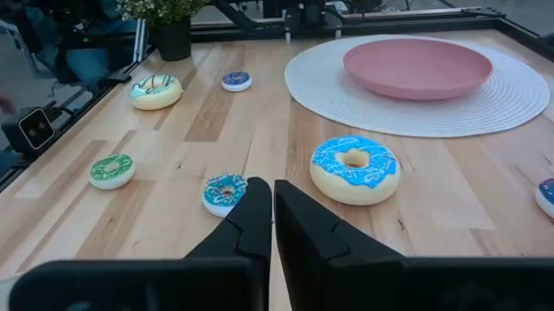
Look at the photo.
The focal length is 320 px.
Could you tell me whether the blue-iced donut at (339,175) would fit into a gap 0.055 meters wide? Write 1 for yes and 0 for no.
0
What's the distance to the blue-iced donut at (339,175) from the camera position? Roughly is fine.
0.29 meters
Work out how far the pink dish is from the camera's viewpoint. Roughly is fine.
0.49 meters
